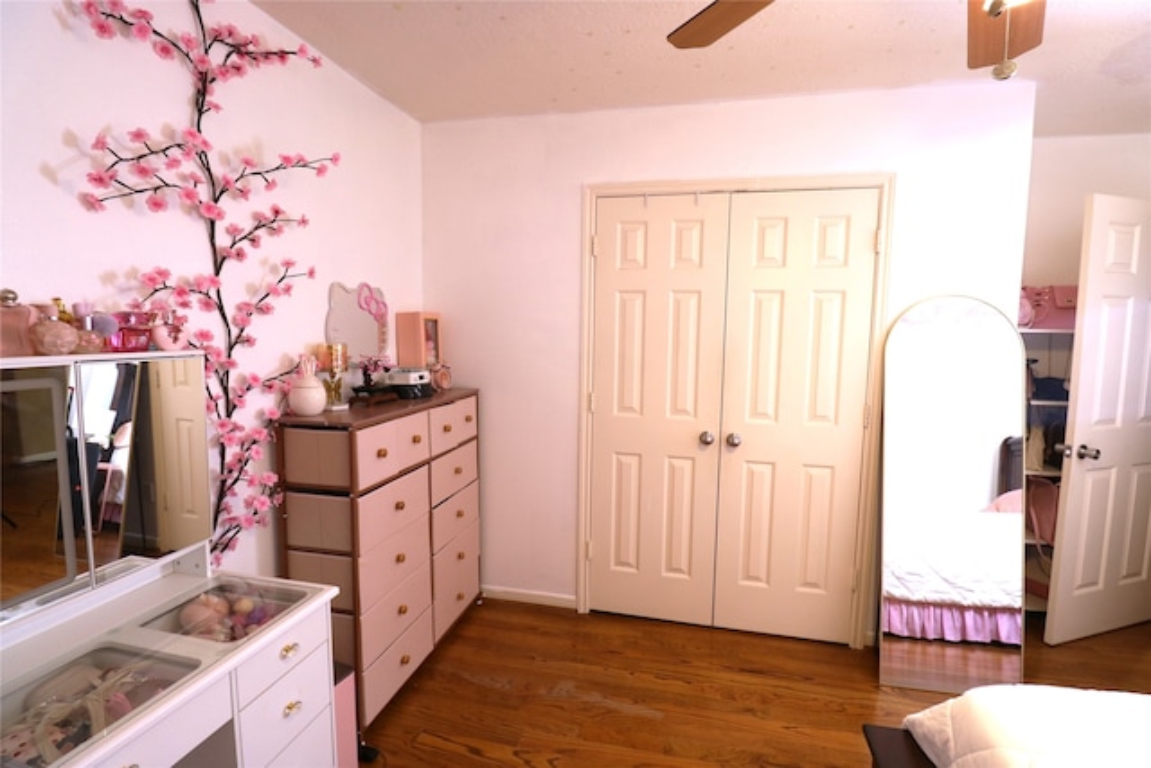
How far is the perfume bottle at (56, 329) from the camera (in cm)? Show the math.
Endpoints: (51, 302), (51, 355)
Actual size ≈ 11.0 cm
Size in the image = 355 - 302 = 53 px
Focal length ≈ 540 px
Depth = focal length · actual size / size in the image = 540 · 11.0 / 53 = 112.1 cm
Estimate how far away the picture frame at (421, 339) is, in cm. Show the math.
Endpoints: (418, 311), (418, 367)
Actual size ≈ 27.1 cm
Size in the image = 367 - 311 = 56 px
Depth = focal length · actual size / size in the image = 540 · 27.1 / 56 = 261.3 cm
